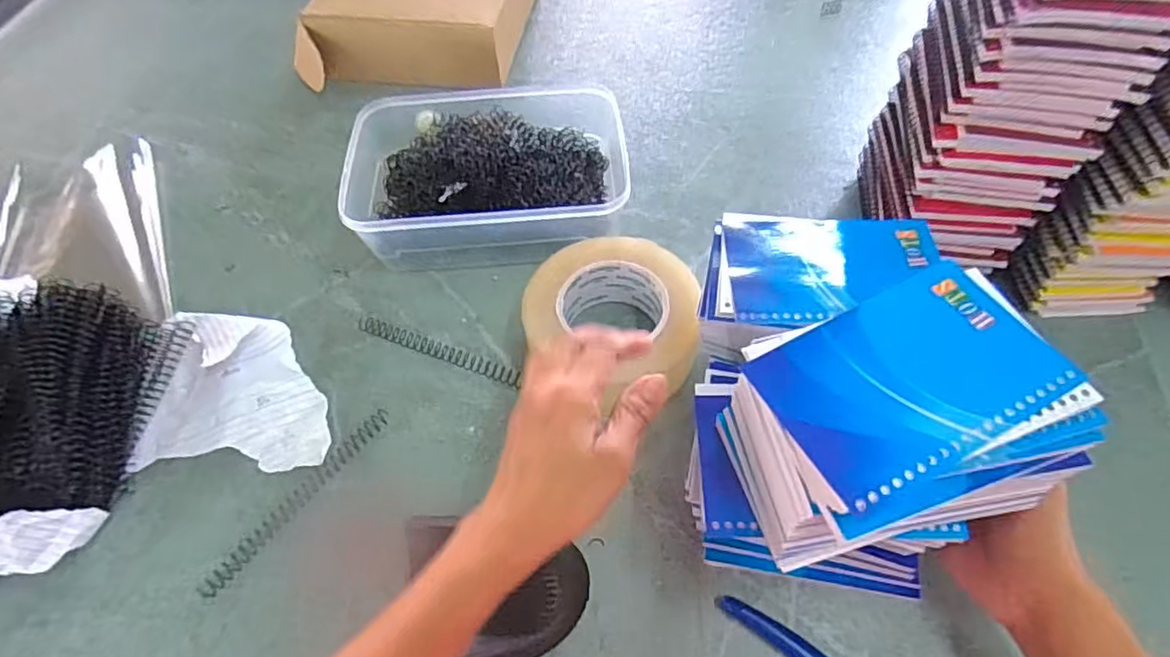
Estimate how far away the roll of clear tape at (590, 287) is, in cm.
46.8
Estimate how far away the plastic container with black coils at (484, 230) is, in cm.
55.2
